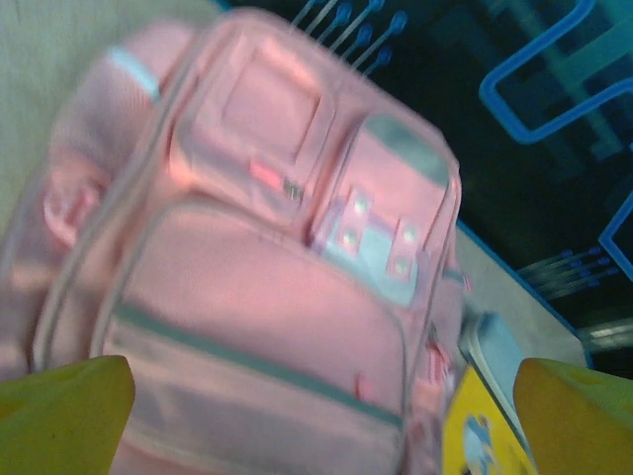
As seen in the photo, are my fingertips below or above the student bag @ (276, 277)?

In the photo, the fingertips are below the student bag @ (276, 277).

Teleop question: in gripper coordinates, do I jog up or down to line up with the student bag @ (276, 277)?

It's down in the gripper's frame.

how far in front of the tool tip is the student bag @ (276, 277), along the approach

15.7 centimeters or so.

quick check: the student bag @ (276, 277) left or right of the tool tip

That's left.

